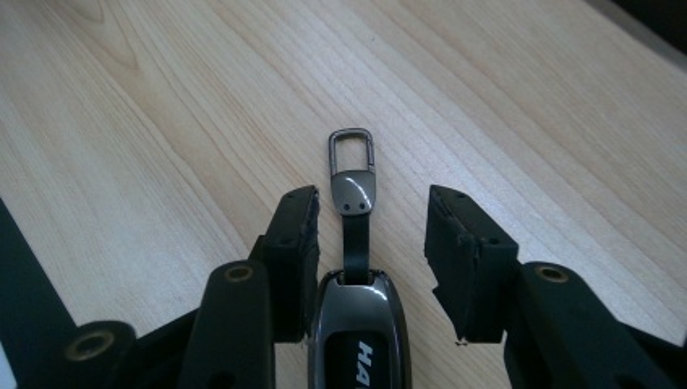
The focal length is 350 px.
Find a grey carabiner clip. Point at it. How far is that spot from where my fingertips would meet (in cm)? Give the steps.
Where the fingertips would meet: at (370, 214), depth ~ 11.2 cm
Grey carabiner clip: at (354, 182), depth ~ 15.9 cm
Forward = object depth - fingertip depth = 15.9 - 11.2 = 4.7 cm
Right of the fingertips ~ -0.4 cm
Down from the fingertips ~ -1.2 cm
Straight-line distance = sqrt(forward**2 + right**2 + down**2) = sqrt(4.7**2 + (-0.4)**2 + (-1.2)**2) = 4.9 cm
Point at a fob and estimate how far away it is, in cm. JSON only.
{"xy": [358, 352], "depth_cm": 14.3}
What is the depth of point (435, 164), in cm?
16.7
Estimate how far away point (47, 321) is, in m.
0.170
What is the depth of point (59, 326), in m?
0.169
